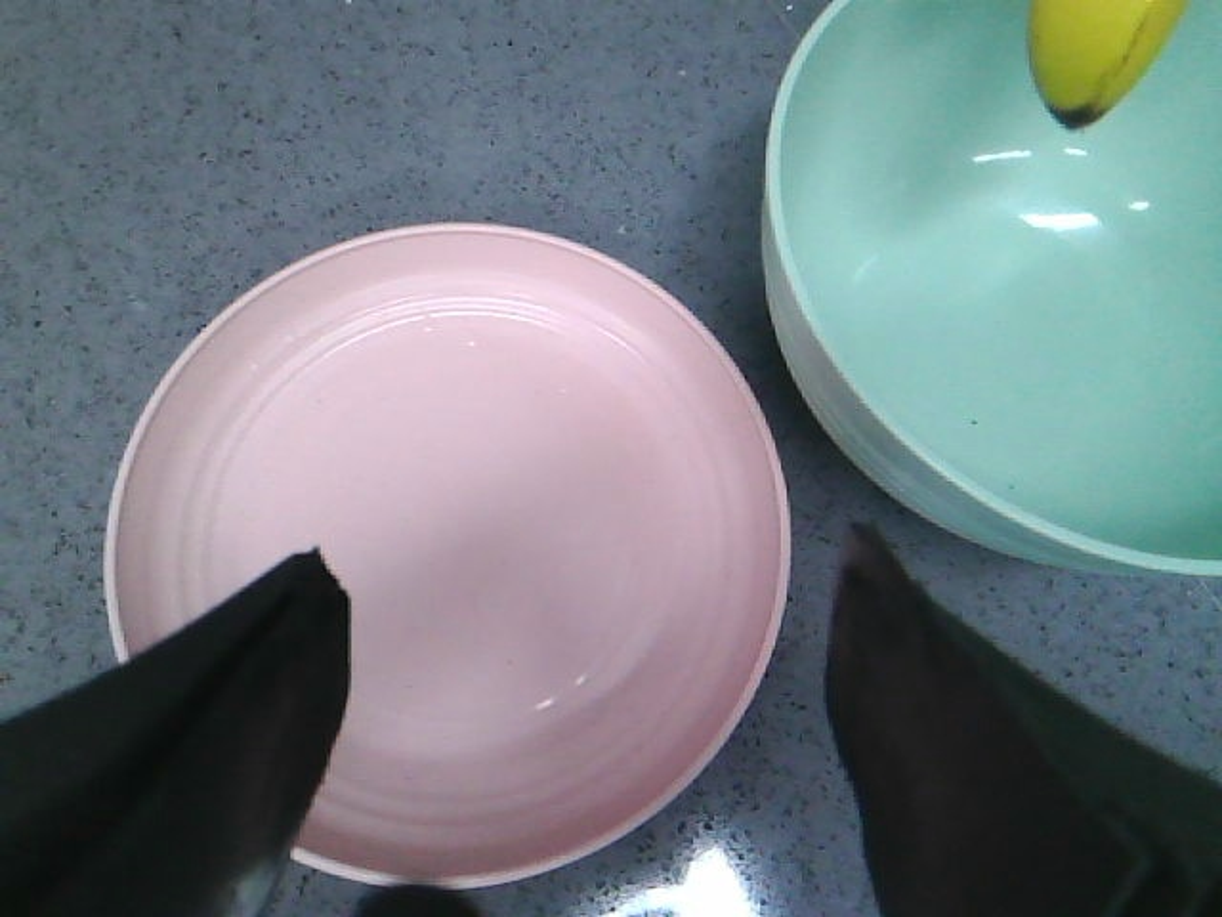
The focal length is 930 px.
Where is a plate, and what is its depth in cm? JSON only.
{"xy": [516, 447], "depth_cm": 31.1}
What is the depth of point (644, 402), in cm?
31.6
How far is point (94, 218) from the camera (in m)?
0.333
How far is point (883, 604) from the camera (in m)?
0.105
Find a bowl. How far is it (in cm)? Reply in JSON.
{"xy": [995, 277], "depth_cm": 34.4}
